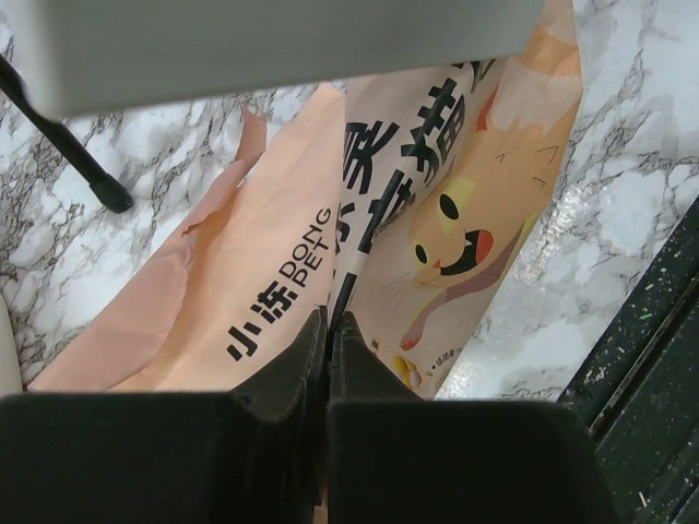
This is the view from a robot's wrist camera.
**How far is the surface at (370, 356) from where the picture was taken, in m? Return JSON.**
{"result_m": 0.102}

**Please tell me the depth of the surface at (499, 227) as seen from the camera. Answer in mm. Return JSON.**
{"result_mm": 204}

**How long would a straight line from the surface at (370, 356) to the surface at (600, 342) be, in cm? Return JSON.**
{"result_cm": 25.3}

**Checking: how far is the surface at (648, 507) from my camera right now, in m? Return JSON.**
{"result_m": 0.270}

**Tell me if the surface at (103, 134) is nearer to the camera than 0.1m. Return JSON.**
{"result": false}

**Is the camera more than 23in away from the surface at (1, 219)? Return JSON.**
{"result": false}

